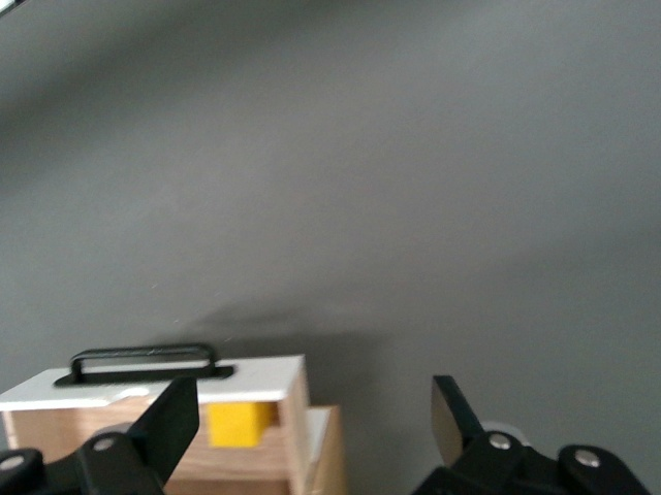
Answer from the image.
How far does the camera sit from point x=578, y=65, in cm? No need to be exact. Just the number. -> 45
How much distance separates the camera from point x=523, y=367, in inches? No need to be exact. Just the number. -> 21
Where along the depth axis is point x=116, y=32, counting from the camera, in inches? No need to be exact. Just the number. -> 19
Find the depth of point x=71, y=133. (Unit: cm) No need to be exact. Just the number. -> 52
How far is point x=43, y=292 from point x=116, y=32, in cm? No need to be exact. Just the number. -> 37
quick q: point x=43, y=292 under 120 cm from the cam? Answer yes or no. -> yes
